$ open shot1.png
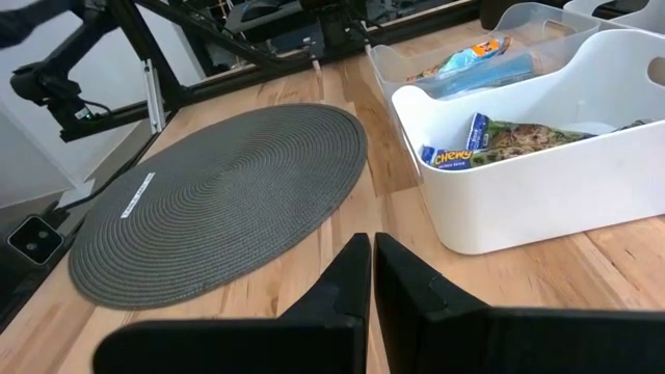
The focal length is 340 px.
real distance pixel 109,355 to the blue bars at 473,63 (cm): 41
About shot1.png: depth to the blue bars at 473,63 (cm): 37
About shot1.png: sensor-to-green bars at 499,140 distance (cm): 29
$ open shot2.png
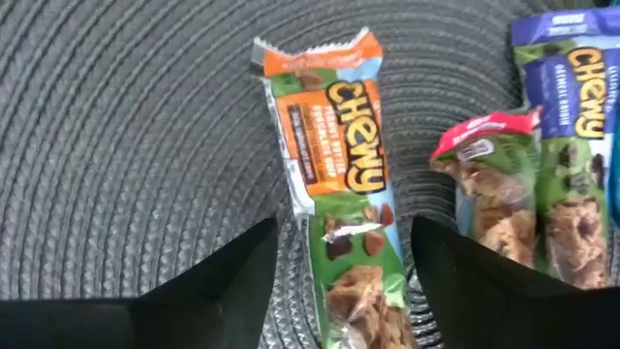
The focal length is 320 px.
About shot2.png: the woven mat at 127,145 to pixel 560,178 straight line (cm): 16
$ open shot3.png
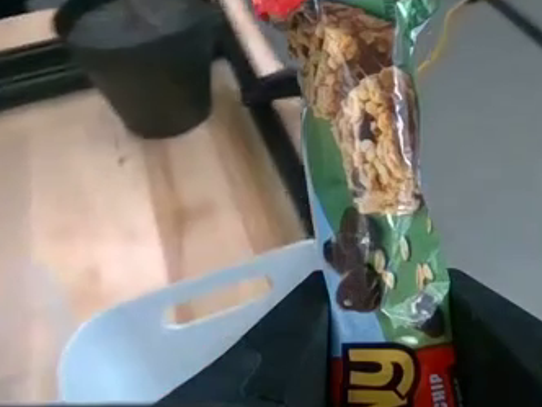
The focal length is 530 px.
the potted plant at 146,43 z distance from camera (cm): 37
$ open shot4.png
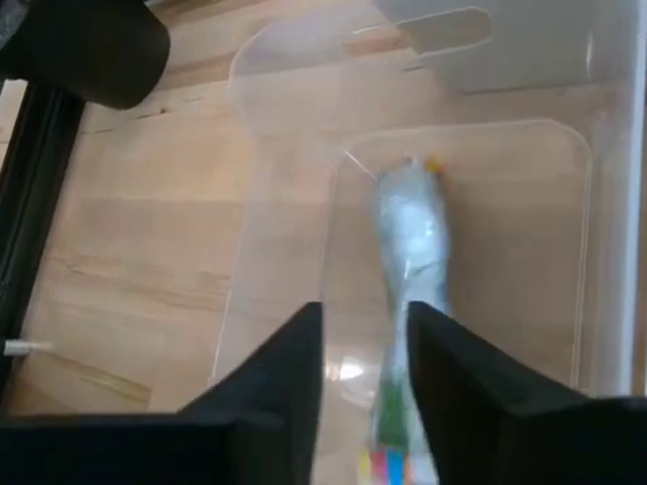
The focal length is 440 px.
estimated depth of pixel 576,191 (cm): 18
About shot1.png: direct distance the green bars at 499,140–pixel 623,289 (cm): 14
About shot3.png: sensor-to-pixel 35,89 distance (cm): 51
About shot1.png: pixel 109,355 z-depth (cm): 4
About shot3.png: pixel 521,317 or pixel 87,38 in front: pixel 521,317
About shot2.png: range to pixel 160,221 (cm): 10
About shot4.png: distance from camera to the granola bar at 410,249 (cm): 18
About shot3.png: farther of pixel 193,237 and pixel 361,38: pixel 193,237
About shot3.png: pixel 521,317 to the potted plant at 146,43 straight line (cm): 34
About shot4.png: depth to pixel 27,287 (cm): 36
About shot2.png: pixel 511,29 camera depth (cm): 13
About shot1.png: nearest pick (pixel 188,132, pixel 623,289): pixel 623,289
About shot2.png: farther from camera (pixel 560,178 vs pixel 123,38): pixel 560,178
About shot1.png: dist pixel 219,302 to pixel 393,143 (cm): 24
